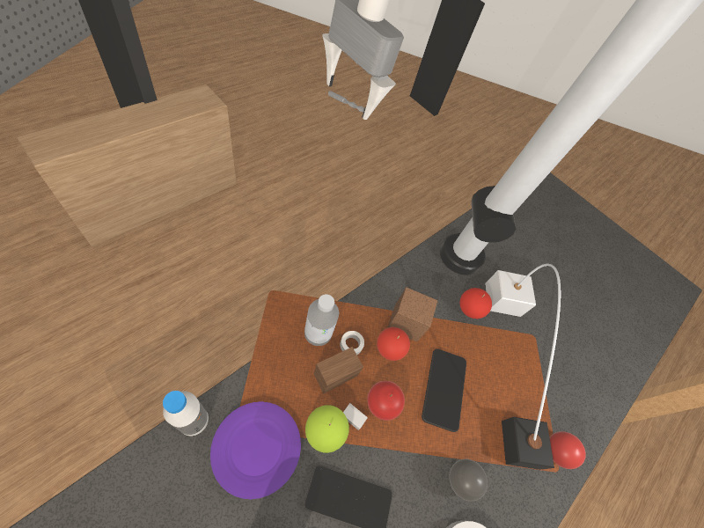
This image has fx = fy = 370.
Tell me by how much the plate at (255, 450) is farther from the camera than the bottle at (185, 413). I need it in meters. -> 0.103 m
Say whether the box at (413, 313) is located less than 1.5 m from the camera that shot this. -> yes
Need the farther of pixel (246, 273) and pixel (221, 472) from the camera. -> pixel (246, 273)
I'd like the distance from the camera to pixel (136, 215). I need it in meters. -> 1.814 m
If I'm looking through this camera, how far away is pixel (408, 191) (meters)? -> 2.345 m
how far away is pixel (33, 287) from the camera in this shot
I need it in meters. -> 1.627 m
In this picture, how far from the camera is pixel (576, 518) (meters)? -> 1.518 m
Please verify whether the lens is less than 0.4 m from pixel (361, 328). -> no
